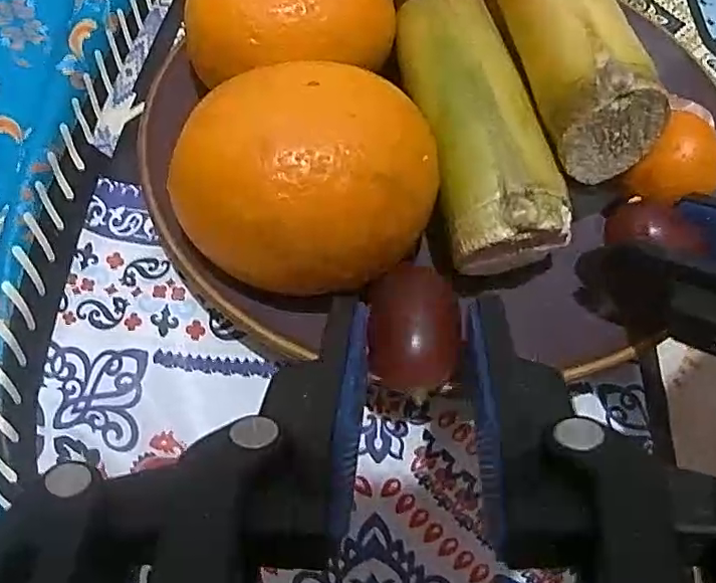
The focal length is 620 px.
depth to pixel x=309, y=248:
13.2 centimetres
pixel x=502, y=383 depth:
9.9 centimetres
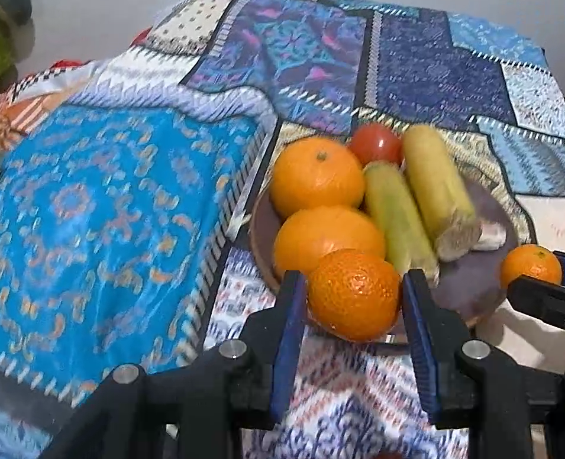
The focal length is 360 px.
depth to pixel x=96, y=5:
101.8 centimetres
pixel x=97, y=43 depth:
113.5 centimetres
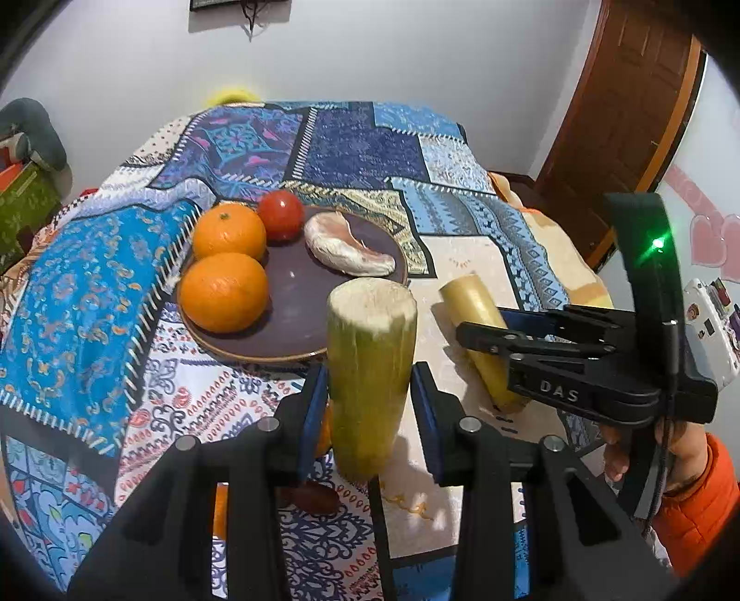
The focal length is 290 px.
depth to pixel x=430, y=171:
43.1 centimetres
pixel x=383, y=373 depth:
10.2 centimetres
